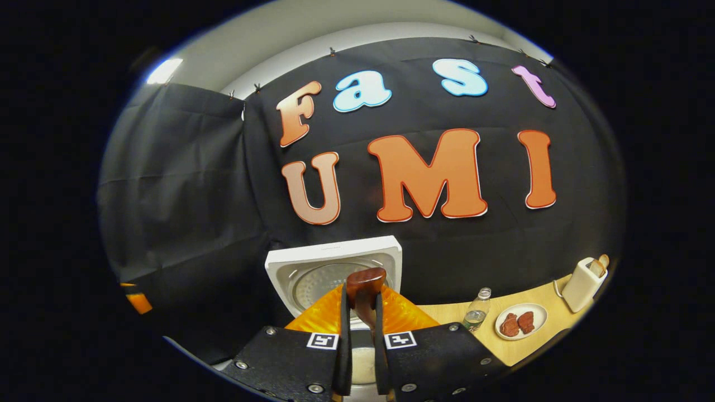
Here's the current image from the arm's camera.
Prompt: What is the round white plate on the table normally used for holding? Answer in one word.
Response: Food

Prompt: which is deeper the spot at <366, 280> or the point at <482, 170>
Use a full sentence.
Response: Comparing the point at <482, 170> and the spot at <366, 280>, the more distant object is the point at <482, 170>.

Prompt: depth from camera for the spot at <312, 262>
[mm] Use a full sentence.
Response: The spot at <312, 262> sits 270 mm from the camera.

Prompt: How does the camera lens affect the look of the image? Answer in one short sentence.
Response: It gives a round, curved fisheye view with black around the edges.

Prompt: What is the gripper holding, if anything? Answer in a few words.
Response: A dark reddish-brown handle

